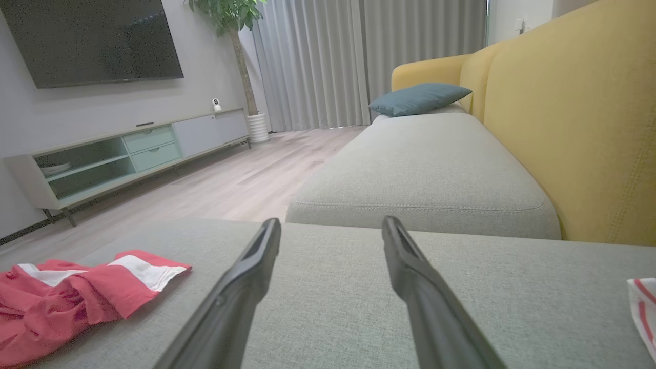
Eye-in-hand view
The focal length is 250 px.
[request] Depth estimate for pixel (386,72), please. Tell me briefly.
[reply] Roughly 3.30 m.
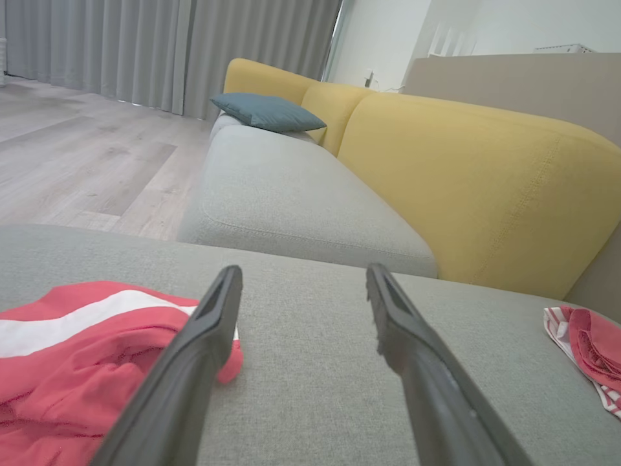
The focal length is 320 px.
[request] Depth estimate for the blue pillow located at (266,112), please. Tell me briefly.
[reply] Roughly 1.60 m.
